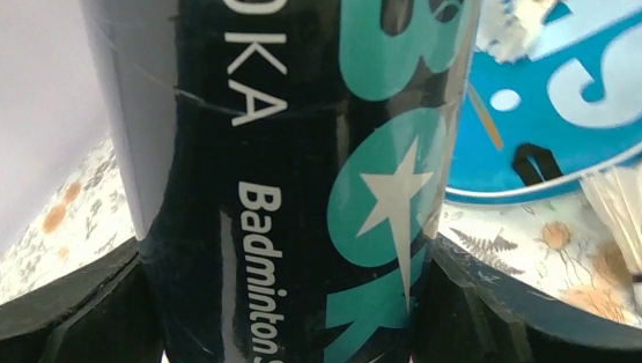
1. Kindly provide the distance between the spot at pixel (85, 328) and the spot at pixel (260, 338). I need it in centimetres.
They're about 3 cm apart.
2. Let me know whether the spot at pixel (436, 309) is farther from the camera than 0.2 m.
No
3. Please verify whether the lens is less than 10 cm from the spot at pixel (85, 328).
Yes
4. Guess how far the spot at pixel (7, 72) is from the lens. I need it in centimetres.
Approximately 57 cm.
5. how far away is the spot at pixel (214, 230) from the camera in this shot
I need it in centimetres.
Its depth is about 8 cm.
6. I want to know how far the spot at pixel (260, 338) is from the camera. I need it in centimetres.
Approximately 9 cm.
